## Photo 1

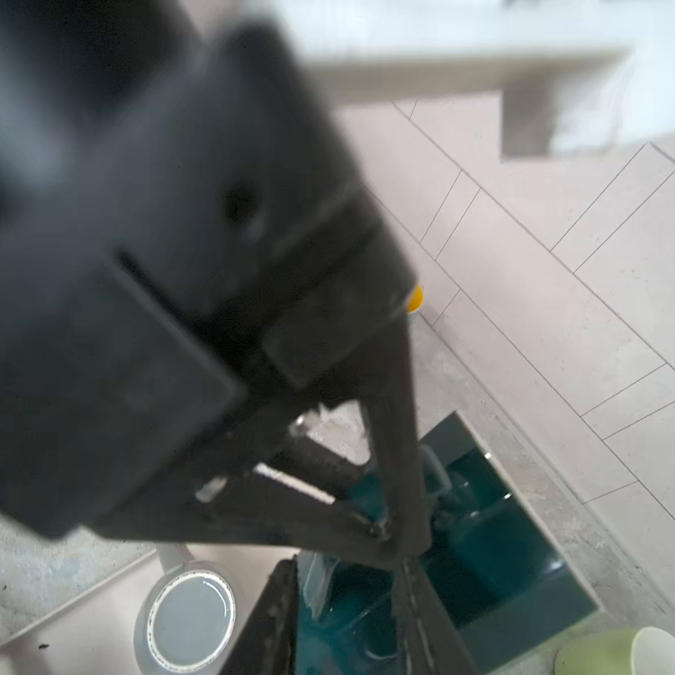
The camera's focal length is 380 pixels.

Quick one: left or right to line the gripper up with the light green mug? right
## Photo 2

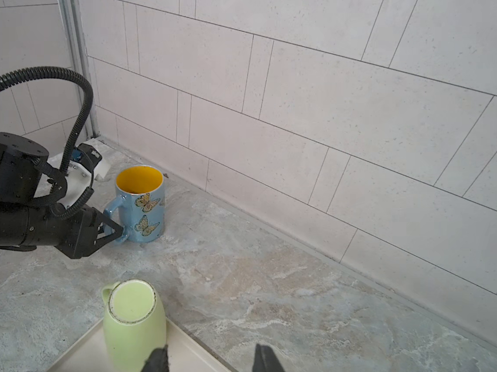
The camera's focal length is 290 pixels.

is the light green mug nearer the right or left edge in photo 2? left
